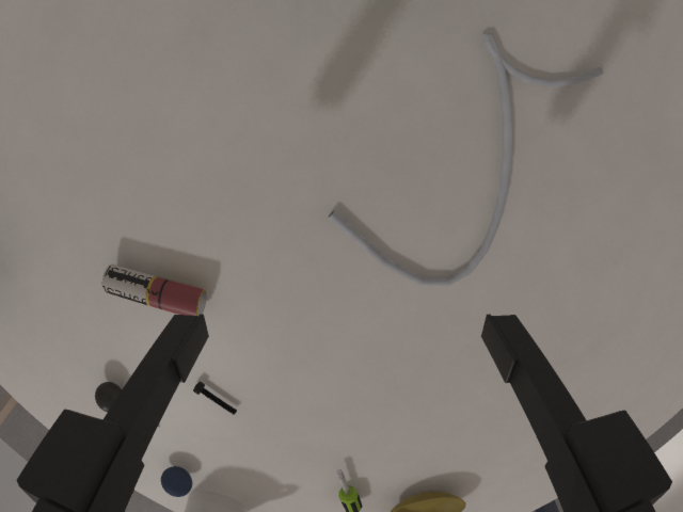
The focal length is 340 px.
From where this photo was taken, how far away is the ball @ x=107, y=395?
A. 103 mm B. 50 mm C. 434 mm D. 212 mm
D.

For this image, is the bolt @ x=201, y=388 less than 300 mm away from the camera?
A. No B. Yes
B.

depth of the bowl @ x=431, y=505
A. 202 mm B. 83 mm C. 316 mm D. 129 mm
C.

How far off is the battery @ x=154, y=291 from whoever took this picture?
A. 102 mm B. 174 mm
B.

Is the gap between the camera and the screwdriver @ x=348, y=495 smaller than 160 mm?
A. Yes B. No
B.

